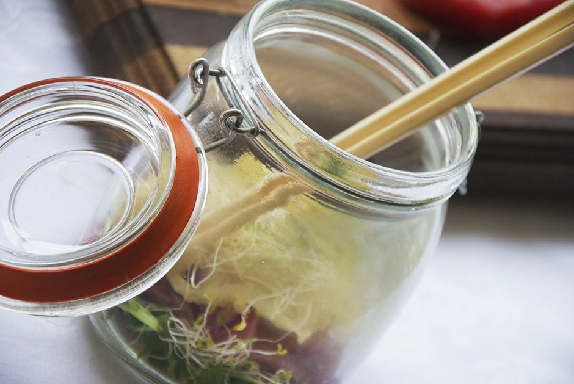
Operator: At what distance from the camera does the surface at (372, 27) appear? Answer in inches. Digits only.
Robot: 17.0
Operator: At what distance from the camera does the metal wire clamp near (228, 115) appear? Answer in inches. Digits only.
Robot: 14.3
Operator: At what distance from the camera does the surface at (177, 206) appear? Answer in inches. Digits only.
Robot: 13.4
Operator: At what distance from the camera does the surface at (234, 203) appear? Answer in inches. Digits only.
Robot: 14.8
